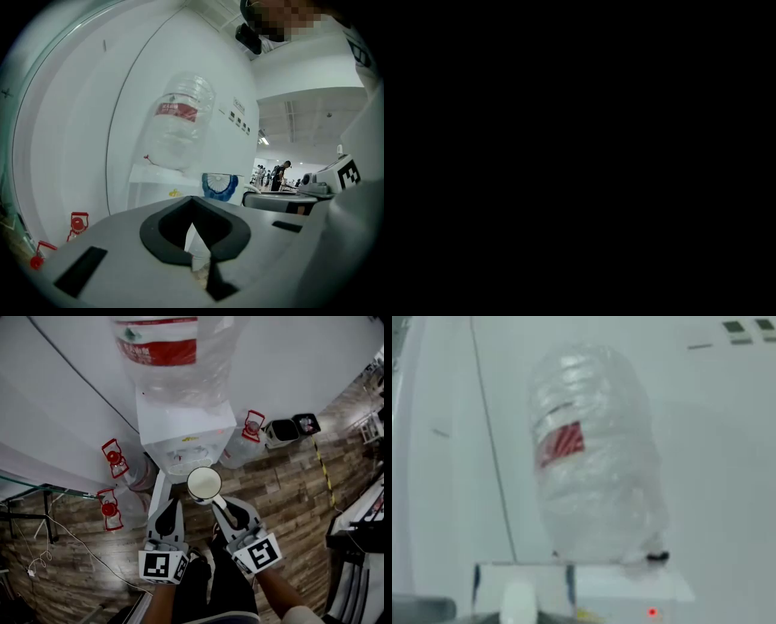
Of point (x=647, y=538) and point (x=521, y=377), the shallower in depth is point (x=647, y=538).
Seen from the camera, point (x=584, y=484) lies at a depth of 324 millimeters.
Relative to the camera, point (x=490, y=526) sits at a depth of 601 millimeters.
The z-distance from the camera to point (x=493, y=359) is 792 millimeters.
